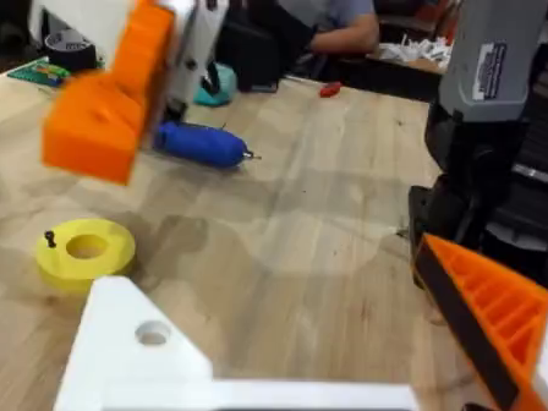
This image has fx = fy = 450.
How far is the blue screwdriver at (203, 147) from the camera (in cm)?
58.8
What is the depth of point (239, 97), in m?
0.82
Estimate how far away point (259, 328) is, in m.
0.37
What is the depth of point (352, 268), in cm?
44.7
